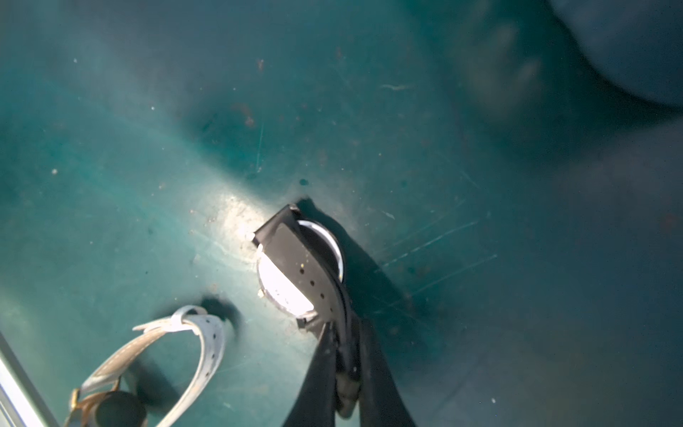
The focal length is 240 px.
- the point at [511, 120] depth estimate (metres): 0.098
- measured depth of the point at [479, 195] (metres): 0.100
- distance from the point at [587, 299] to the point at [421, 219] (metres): 0.068
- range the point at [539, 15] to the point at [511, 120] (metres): 0.040
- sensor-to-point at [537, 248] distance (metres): 0.096
